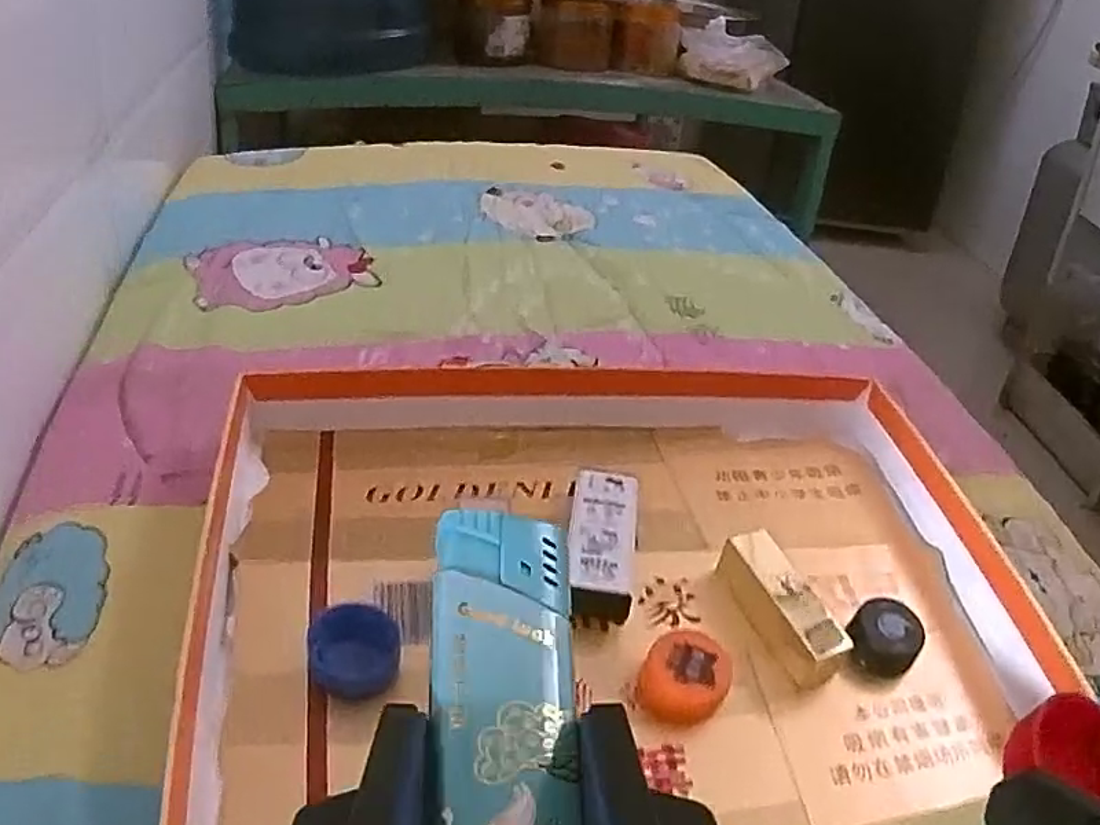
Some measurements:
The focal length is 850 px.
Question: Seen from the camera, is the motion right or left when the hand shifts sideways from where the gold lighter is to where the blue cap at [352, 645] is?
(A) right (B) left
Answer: (B)

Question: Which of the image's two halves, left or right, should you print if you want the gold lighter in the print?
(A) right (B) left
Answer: (A)

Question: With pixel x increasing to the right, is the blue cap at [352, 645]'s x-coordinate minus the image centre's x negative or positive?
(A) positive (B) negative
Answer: (B)

